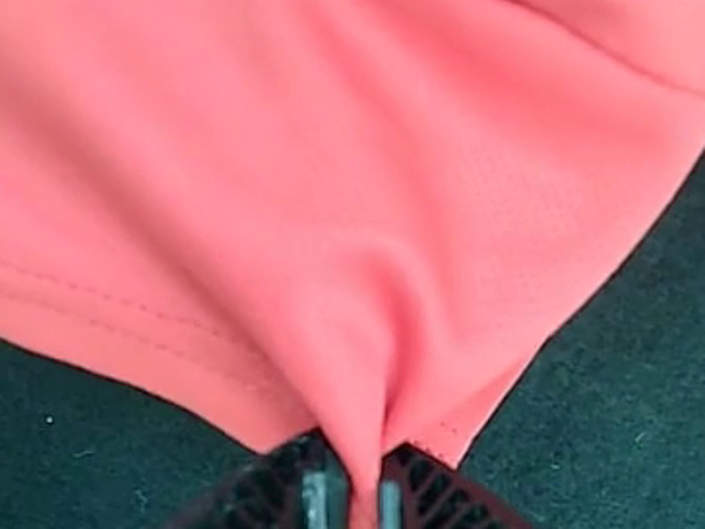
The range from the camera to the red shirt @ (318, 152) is 146 mm.
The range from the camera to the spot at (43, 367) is 186 mm.
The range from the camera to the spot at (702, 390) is 175 mm.
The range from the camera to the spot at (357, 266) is 144 mm.
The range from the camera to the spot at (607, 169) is 144 mm.
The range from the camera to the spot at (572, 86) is 142 mm.
